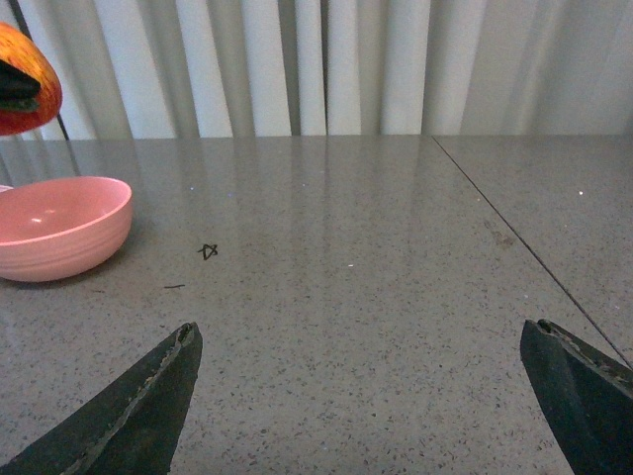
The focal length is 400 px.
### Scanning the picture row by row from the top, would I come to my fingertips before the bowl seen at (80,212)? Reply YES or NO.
NO

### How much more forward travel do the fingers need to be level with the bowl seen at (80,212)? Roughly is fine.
0.29 m

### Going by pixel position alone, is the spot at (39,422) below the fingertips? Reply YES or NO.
YES

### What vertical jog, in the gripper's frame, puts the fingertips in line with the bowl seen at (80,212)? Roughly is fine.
down by 0.10 m

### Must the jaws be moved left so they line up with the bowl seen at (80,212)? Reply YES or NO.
YES

